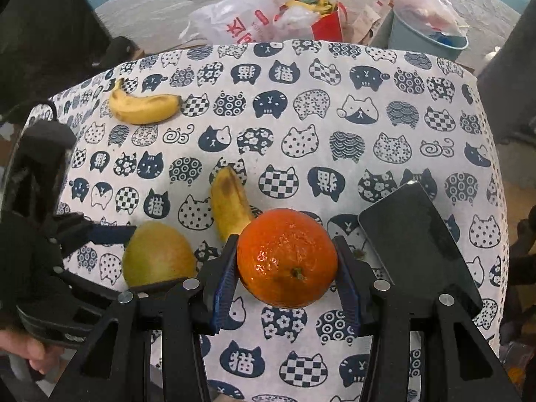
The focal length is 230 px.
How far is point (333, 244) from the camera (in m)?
0.11
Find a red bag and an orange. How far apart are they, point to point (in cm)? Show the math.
Red bag: at (325, 20), depth ≈ 47.1 cm
Orange: at (287, 257), depth ≈ 8.5 cm
Difference in the image plane ≈ 46.5 cm
Depth difference = 47.1 - 8.5 = 38.6 cm
Straight-line distance = sqrt(difference in the image plane^2 + depth difference^2) = sqrt(46.5^2 + 38.6^2) = 60.4 cm
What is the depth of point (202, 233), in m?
0.21
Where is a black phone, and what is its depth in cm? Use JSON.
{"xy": [419, 241], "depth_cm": 17.9}
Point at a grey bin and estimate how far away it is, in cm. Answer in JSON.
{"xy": [425, 31], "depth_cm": 40.4}
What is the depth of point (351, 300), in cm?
7.5
